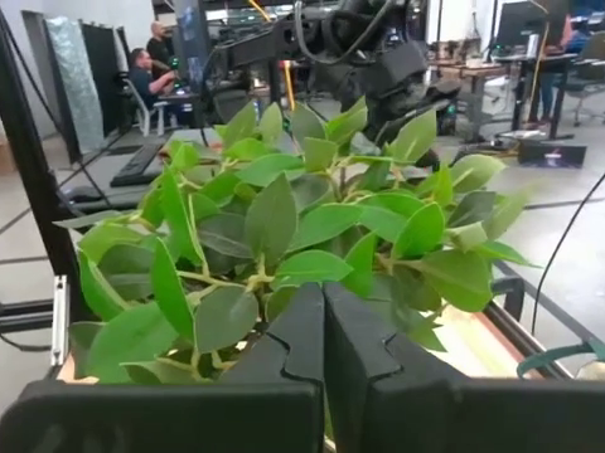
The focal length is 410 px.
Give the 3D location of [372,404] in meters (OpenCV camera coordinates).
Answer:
(0.011, 0.028, 0.064)

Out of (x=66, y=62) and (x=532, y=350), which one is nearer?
(x=532, y=350)

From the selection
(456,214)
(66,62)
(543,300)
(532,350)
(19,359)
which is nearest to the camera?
(456,214)

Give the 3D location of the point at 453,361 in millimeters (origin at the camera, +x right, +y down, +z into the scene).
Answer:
(227, 205, 626)

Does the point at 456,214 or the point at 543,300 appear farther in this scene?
the point at 543,300

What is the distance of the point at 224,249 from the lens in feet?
0.516

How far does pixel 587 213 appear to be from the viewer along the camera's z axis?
307.1cm

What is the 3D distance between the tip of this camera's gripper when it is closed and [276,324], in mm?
33

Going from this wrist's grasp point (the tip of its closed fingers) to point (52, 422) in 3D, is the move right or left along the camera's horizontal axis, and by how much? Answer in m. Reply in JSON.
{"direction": "left", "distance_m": 0.026}

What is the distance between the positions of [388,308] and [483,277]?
41mm

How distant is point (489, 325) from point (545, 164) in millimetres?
4002

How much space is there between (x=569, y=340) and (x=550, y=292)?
390 mm

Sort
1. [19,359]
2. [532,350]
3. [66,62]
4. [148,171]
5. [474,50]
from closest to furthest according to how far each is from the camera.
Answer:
[532,350]
[148,171]
[19,359]
[66,62]
[474,50]

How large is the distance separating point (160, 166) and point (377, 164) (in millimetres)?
1071

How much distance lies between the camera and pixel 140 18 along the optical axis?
17.832 ft

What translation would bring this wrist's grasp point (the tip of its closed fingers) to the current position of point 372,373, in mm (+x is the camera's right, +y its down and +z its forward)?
(6, 4, -46)

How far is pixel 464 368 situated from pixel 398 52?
456 mm

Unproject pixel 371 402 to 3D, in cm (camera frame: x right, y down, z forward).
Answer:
(1.1, 2.8, 6.5)

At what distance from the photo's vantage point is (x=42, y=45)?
4.574m

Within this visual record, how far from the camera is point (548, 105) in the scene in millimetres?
4538

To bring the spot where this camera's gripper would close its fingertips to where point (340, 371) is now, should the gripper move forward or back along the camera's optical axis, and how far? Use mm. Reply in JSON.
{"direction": "back", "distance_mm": 28}

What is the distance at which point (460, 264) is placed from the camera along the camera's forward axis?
0.165 m

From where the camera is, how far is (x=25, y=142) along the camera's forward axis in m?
0.608

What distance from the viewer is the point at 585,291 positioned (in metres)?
2.215

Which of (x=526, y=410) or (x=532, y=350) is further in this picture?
(x=532, y=350)

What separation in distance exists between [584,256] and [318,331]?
3.007m

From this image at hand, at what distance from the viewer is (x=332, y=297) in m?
0.093
